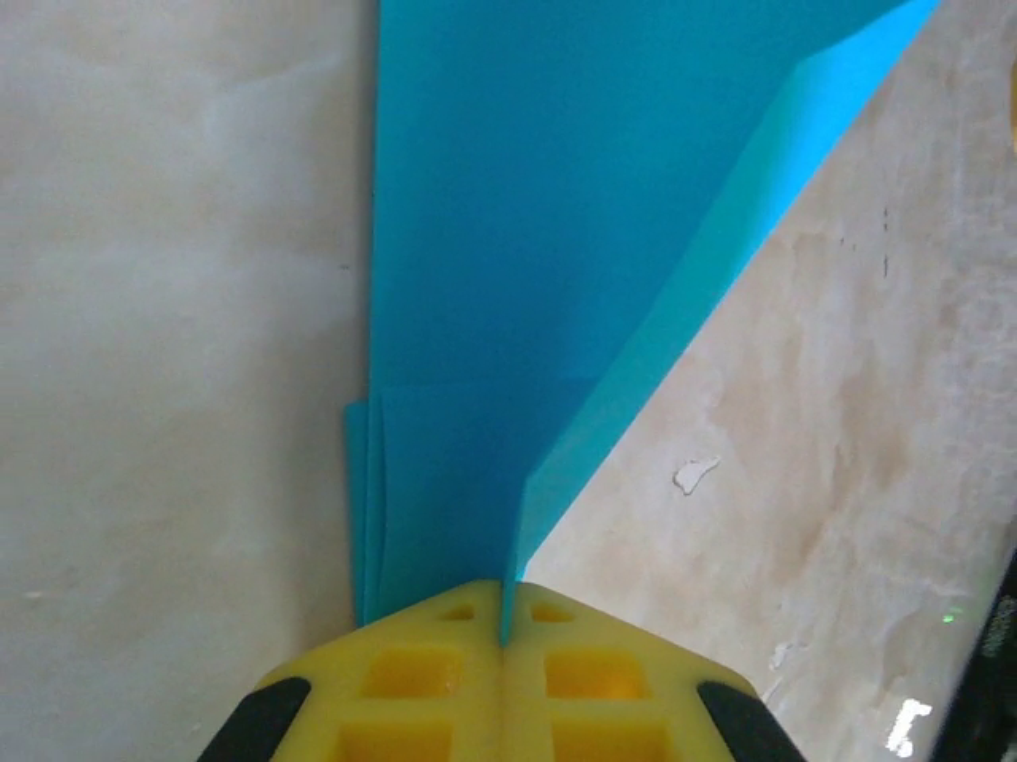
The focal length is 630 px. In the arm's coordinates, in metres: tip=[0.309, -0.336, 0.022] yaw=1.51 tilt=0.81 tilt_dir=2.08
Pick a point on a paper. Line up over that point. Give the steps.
Paper: pixel (526, 238)
Going straight down, the gripper lands at: (480, 603)
Gap right in the image ≈ 0.000 m
Gap up in the image ≈ 0.055 m
Image right, in the arm's axes = (cos(yaw), sin(yaw)) = (cos(1.51), sin(1.51)) = (0.061, 0.998)
Image up, in the arm's axes = (-sin(yaw), cos(yaw)) = (-0.998, 0.061)
Move = gap right * image right + gap up * image up = 0.000 * (0.061, 0.998) + 0.055 * (-0.998, 0.061) = (-0.055, 0.003) m
Goal = tip + move = (0.309, -0.336) + (-0.055, 0.003) = (0.254, -0.333) m
Distance to move = sqrt((-0.055)^2 + 0.003^2) = 0.055 m
Already lined up (within 0.02 m)? 0.055 >= 0.02, so no
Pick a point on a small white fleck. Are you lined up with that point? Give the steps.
Small white fleck: pixel (692, 473)
Going straight down, the gripper lands at: (480, 603)
Gap right in the image ≈ 0.056 m
Gap up in the image ≈ 0.014 m
Image right, in the arm's axes = (cos(yaw), sin(yaw)) = (cos(1.51), sin(1.51)) = (0.061, 0.998)
Image up, in the arm's axes = (-sin(yaw), cos(yaw)) = (-0.998, 0.061)
Move = gap right * image right + gap up * image up = 0.056 * (0.061, 0.998) + 0.014 * (-0.998, 0.061) = (-0.011, 0.057) m
Goal = tip + move = (0.309, -0.336) + (-0.011, 0.057) = (0.298, -0.279) m
Distance to move = sqrt((-0.011)^2 + 0.057^2) = 0.058 m
Lined up (within 0.02 m)? 0.058 >= 0.02, so no
